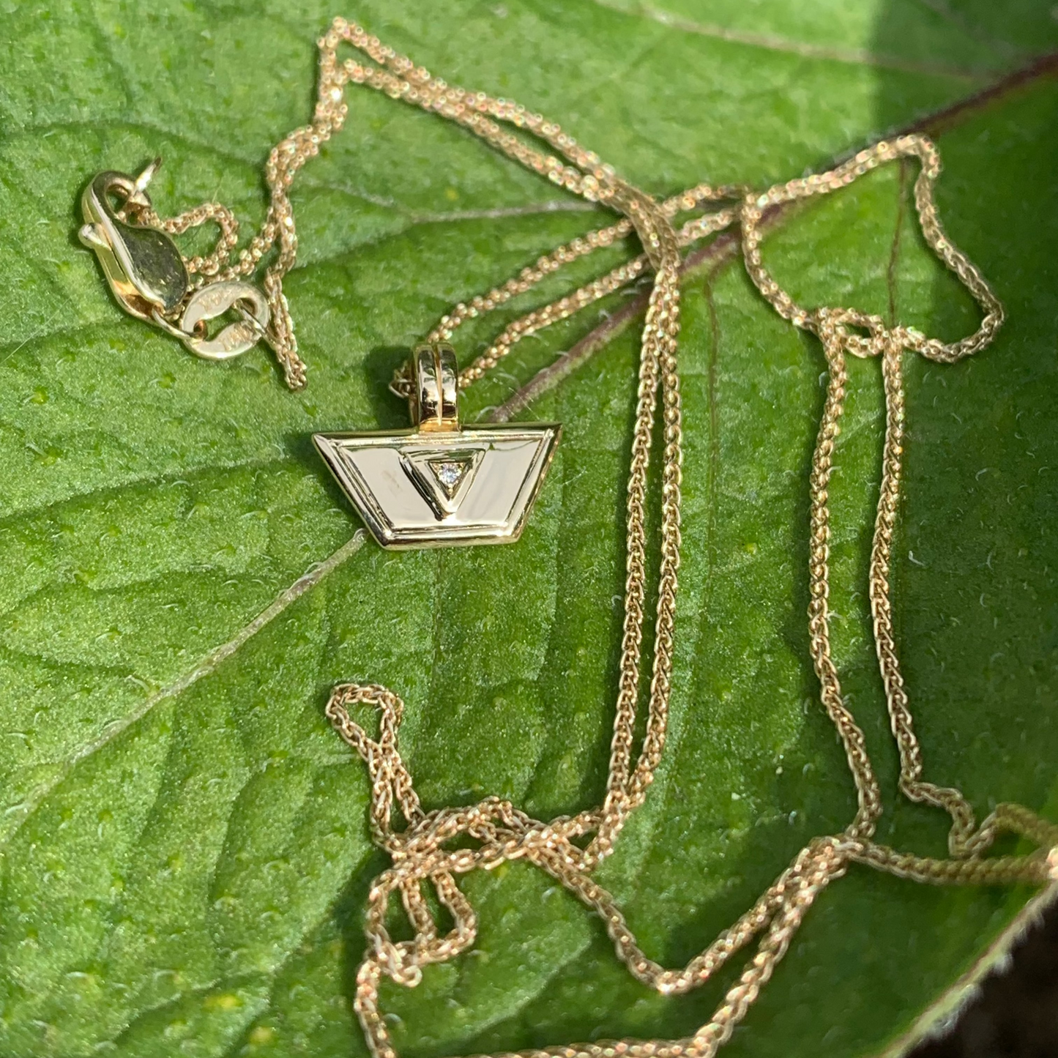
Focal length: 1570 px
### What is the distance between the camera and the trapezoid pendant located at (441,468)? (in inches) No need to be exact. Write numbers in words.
four inches

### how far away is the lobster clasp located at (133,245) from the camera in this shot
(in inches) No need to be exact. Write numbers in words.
four inches

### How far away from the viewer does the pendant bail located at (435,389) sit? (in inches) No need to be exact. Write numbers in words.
four inches

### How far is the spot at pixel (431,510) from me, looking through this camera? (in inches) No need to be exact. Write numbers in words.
four inches

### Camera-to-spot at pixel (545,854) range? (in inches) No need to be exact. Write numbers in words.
four inches

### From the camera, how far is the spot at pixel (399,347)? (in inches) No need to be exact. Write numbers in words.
four inches

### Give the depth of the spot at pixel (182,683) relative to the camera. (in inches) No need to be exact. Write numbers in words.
four inches

